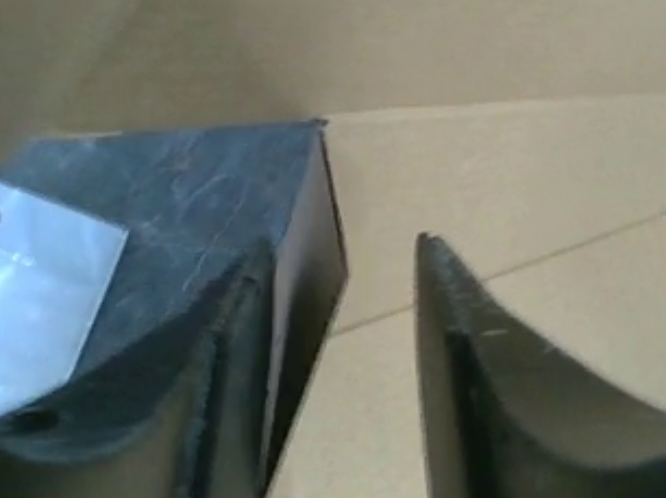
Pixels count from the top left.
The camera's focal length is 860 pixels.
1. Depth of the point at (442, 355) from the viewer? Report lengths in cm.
10.1 cm
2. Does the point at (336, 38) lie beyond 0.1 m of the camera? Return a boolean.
true
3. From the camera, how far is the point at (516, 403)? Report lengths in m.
0.079 m
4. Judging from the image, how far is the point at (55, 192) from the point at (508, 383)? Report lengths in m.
0.268 m
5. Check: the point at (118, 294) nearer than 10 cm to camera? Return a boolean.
false
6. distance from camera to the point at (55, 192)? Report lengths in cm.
32.1 cm
